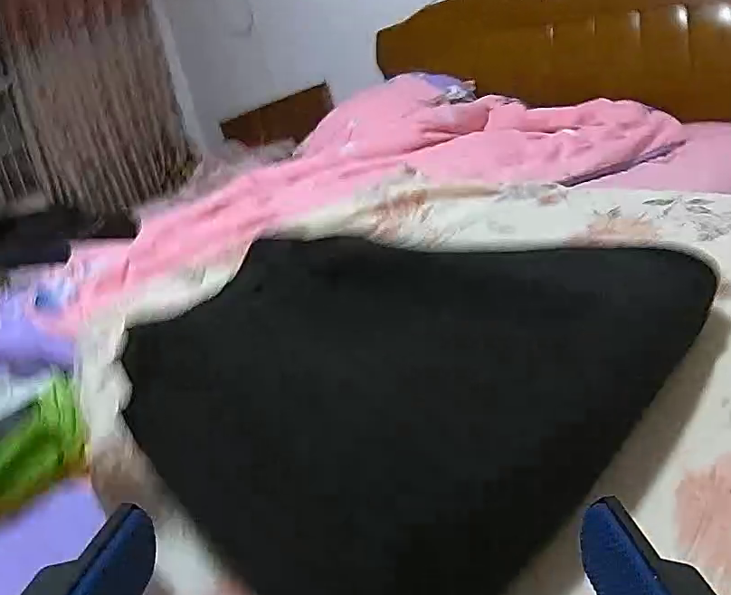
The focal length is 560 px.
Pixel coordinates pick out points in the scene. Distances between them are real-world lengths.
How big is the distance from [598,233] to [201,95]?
427.2 centimetres

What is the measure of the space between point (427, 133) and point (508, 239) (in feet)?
3.736

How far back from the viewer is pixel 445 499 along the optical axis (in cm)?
16.9

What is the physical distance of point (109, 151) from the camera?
3.811 m

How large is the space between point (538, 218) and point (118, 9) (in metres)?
4.482

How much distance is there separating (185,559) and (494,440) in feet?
0.522

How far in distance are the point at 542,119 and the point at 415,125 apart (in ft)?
1.183

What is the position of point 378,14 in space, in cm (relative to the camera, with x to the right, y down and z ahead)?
(6.2, -139.3, 249.5)

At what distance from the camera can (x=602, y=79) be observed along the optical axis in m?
1.653

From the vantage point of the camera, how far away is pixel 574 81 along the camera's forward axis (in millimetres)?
1732

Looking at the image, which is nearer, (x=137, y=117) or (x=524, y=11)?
(x=524, y=11)

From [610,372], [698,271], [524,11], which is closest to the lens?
[610,372]

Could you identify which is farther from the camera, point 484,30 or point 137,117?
point 137,117

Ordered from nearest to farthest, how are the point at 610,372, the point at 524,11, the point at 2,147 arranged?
1. the point at 610,372
2. the point at 524,11
3. the point at 2,147

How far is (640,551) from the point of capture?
0.273 feet

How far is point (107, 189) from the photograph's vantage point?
382.0cm

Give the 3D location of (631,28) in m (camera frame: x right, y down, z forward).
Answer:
(0.856, -0.903, 1.525)

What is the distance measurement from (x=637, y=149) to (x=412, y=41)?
4.732 ft

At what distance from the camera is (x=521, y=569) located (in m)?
0.165

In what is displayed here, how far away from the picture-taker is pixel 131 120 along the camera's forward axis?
391.2 cm

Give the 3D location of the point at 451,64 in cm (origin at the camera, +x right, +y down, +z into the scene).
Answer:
(35.0, -96.5, 214.3)

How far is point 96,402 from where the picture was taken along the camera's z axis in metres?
0.413

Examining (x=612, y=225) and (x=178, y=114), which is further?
(x=178, y=114)
